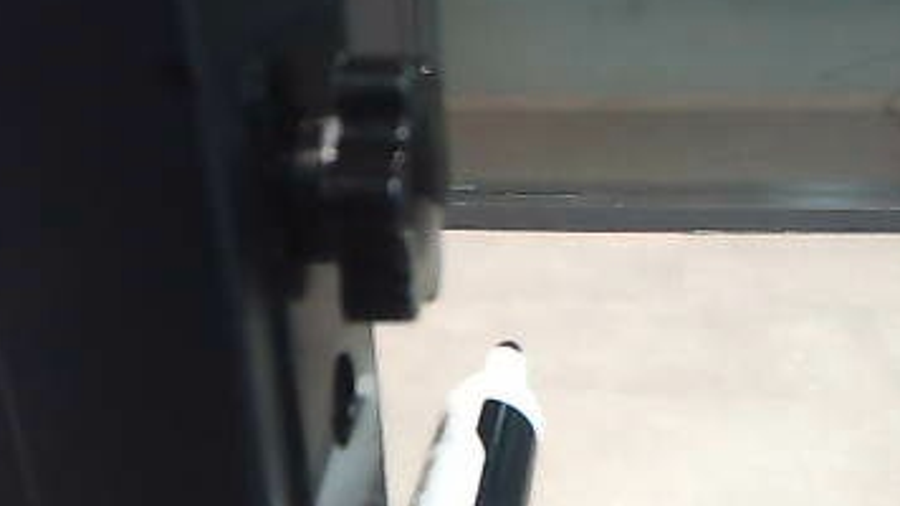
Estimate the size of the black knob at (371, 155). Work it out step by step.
Physical span: about 2.2 cm
Opposite edges: (371, 56), (371, 320)
Apparent span = 320 - 56 = 264 px
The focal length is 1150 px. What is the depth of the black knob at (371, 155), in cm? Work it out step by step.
Depth = focal length * physical span / apparent span = 1150 * 2.2 / 264 = 9.6 cm
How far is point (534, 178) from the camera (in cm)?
222.3
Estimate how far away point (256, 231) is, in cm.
8.7
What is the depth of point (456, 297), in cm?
200.4
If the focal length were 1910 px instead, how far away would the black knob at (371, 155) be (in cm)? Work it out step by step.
Depth = focal length * physical span / apparent span = 1910 * 2.2 / 264 = 15.9 cm
